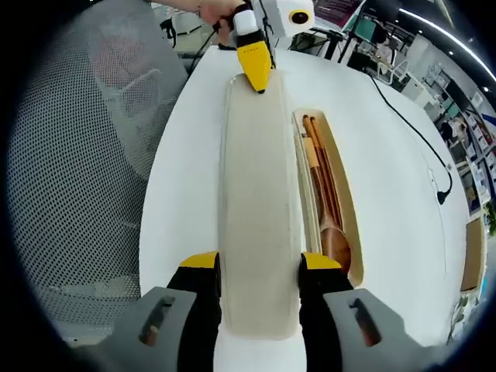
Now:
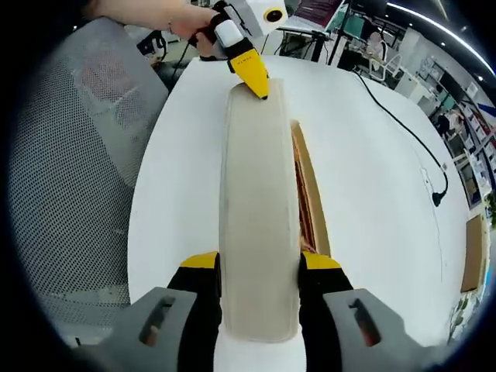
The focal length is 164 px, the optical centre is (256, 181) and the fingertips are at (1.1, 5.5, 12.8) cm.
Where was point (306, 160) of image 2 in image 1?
[332, 149]
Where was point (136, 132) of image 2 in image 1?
[151, 119]
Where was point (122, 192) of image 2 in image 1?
[134, 184]
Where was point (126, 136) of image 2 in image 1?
[141, 122]
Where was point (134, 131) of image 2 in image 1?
[149, 118]
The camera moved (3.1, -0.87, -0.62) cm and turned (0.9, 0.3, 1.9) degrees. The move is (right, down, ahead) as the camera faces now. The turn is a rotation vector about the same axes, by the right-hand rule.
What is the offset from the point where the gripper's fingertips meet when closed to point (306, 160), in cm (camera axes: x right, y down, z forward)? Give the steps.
In image 1: (332, 149)
Lens distortion: too large to triangulate
Depth by eye ≈ 19.8 cm
Right of the camera ≈ 6.3 cm
Down from the camera ≈ -2.7 cm
From the fingertips = (right, down, depth) - fingertips = (6.3, -2.7, 19.8) - (1.1, 5.5, 12.8) = (5.2, -8.2, 7.0) cm
Is that point where the fingertips would close? no
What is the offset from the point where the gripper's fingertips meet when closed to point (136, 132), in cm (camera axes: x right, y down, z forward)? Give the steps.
In image 1: (151, 119)
Lens distortion: too large to triangulate
Depth by eye ≈ 21.3 cm
Right of the camera ≈ -20.3 cm
Down from the camera ≈ -8.3 cm
From the fingertips = (right, down, depth) - fingertips = (-20.3, -8.3, 21.3) - (1.1, 5.5, 12.8) = (-21.4, -13.8, 8.5) cm
Is that point where the fingertips would close? no
